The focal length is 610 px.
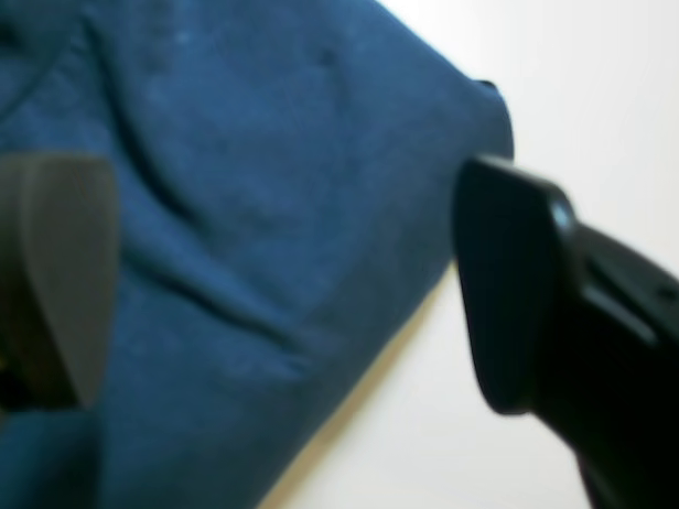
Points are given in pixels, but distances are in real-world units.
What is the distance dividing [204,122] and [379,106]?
5.2cm

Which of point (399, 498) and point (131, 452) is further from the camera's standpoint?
point (399, 498)

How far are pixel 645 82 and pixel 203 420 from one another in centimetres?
23.4

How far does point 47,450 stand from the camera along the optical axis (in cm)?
15.0

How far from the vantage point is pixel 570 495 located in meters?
0.230

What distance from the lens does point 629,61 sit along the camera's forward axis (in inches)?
10.75

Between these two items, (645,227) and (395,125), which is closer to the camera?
(395,125)

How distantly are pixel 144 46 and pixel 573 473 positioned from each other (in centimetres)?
21.0

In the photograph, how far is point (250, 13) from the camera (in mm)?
181

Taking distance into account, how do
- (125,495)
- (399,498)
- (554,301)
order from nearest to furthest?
(554,301) < (125,495) < (399,498)

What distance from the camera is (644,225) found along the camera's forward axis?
26.0cm

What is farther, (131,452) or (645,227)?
(645,227)

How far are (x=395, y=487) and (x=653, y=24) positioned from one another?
0.228 m

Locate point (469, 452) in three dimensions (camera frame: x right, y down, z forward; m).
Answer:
(0.046, 0.072, 0.225)

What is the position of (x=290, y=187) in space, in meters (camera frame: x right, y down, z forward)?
(-0.015, -0.019, 0.175)

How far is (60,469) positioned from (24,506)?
0.012 m

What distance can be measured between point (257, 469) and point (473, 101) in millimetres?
126

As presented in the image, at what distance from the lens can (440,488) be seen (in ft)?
0.724

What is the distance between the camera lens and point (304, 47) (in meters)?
0.181

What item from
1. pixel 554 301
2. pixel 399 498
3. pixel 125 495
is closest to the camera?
pixel 554 301

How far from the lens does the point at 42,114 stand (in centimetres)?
17.4

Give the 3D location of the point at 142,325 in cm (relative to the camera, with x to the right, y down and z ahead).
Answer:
(-5.4, 2.0, 16.2)

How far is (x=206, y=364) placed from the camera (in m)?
0.163
